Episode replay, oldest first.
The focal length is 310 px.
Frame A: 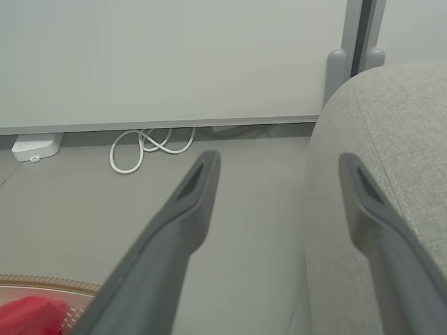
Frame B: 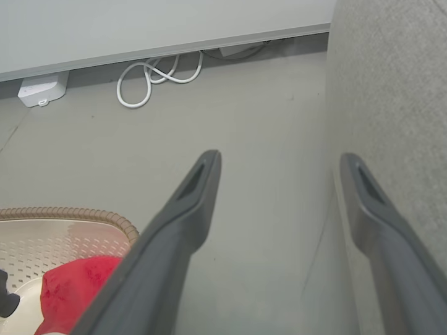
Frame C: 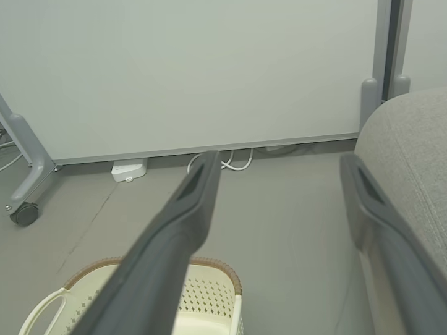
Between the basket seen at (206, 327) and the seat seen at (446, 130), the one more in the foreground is the seat.
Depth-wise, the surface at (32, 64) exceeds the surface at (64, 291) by 28.2 cm.
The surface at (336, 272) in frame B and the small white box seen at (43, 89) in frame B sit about 73.5 cm from each other.
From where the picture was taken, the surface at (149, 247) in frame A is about 7.5 cm away.
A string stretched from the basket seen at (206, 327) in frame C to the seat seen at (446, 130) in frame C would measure 50.0 cm.
